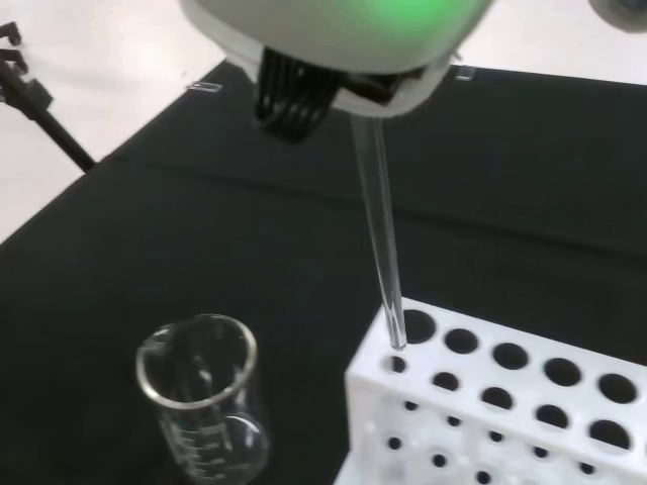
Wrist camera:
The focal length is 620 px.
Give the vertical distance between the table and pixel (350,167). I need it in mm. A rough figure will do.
It's 0mm up.
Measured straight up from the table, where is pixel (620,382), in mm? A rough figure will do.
Its height is 73mm.
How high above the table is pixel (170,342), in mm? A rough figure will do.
It's 86mm up.
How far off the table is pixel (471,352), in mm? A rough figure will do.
Its height is 76mm.
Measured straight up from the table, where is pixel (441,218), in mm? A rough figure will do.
Its height is 0mm.
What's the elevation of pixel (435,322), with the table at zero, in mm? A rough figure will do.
It's 84mm up.
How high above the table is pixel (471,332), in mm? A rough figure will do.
It's 82mm up.
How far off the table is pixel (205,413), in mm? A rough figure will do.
It's 88mm up.
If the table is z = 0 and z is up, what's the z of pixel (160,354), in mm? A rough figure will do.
It's 85mm up.
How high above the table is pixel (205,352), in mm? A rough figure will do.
Its height is 73mm.
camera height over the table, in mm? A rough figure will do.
The camera is at 378mm.
